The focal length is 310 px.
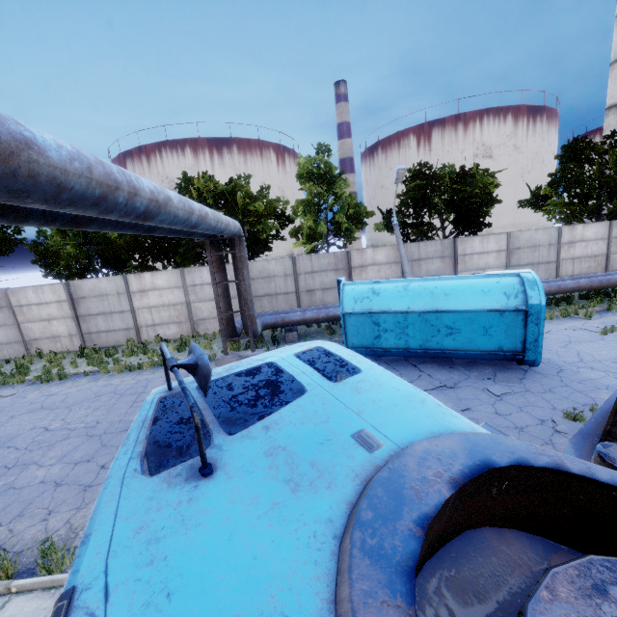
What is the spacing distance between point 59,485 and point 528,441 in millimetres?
9601

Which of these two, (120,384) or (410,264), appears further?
(410,264)

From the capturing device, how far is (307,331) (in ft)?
51.2

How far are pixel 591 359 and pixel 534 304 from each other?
130 inches

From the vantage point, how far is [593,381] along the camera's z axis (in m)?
8.08

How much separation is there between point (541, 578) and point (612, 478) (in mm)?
674

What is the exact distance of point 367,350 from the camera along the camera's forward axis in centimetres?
1025

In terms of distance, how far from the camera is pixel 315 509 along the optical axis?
4.83 ft

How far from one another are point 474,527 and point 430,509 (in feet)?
2.35

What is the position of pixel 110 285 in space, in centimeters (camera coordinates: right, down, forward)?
(-1021, -117, 1591)

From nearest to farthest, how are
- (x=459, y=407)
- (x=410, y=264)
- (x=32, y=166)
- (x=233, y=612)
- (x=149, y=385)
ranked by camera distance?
(x=233, y=612) → (x=32, y=166) → (x=459, y=407) → (x=149, y=385) → (x=410, y=264)

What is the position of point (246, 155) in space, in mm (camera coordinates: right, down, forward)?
(-15218, -37396, 75500)

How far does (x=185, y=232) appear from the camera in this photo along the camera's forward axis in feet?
25.3

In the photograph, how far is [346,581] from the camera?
1.16 m

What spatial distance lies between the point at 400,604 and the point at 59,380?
15389mm

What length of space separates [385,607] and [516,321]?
9203 mm

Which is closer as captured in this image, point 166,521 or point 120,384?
point 166,521

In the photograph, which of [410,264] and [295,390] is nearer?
[295,390]

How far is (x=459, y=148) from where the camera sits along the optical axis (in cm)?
7569

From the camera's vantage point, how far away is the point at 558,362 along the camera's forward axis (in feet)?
30.5

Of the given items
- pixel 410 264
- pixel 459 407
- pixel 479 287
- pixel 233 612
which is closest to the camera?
pixel 233 612

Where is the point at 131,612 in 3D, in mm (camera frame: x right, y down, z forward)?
(-640, 1100, 1115)

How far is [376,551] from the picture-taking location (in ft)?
4.08
